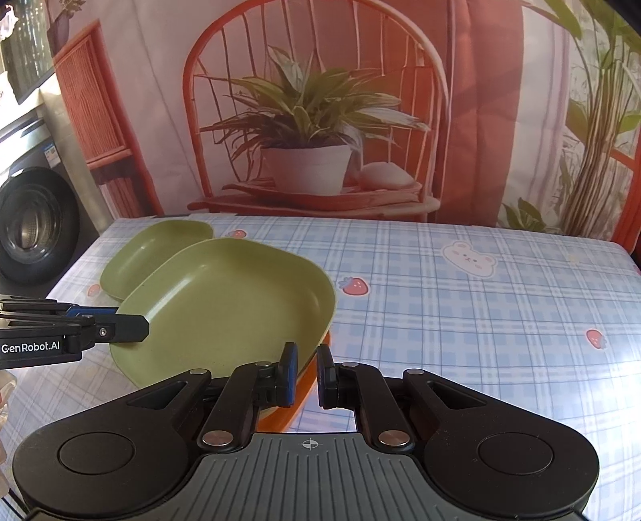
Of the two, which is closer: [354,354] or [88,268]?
[354,354]

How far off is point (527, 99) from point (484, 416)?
473 millimetres

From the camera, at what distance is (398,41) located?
0.293 m

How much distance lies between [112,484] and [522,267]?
15.10 inches

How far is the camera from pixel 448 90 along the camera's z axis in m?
0.327

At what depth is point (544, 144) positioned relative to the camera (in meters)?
0.328

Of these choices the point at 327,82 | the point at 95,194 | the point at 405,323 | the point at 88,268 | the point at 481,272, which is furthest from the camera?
the point at 95,194

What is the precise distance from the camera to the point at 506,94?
11.79 inches

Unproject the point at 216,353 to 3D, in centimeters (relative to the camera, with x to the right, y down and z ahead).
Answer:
(-5.7, 4.7, 18.1)

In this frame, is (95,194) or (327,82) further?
(95,194)

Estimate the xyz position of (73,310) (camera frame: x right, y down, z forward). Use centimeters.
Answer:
(-16.9, 2.2, 16.9)

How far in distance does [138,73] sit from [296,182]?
0.361m

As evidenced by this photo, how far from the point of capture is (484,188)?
1.399ft

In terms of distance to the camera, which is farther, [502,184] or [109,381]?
[502,184]

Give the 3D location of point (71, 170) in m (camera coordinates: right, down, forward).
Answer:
(-1.104, -0.512, 1.016)

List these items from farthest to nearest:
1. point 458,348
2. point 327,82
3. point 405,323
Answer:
point 327,82
point 405,323
point 458,348

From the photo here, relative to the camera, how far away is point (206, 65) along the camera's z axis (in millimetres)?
359

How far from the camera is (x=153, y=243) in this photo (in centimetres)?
39.3

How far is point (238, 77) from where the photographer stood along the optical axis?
371 mm

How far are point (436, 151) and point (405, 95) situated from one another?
10.4cm

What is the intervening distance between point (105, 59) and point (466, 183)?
690 millimetres

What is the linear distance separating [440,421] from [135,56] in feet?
1.987

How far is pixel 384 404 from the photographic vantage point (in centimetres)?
7.0
